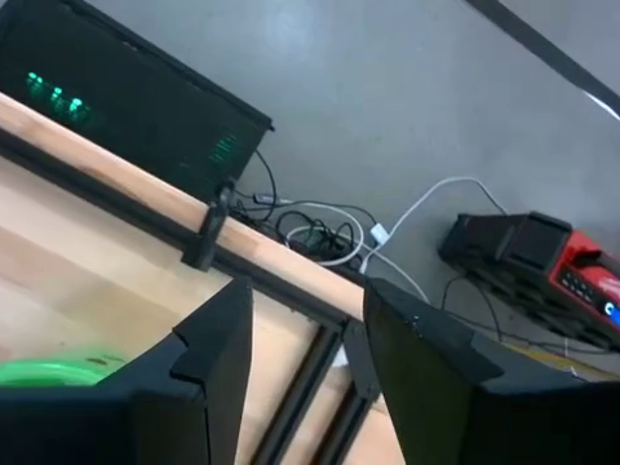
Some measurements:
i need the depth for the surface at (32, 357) 335 mm
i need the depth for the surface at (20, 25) 622 mm
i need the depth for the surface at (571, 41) 1522 mm
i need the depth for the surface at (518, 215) 1105 mm
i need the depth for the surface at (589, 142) 1548 mm
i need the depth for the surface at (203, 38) 1159 mm
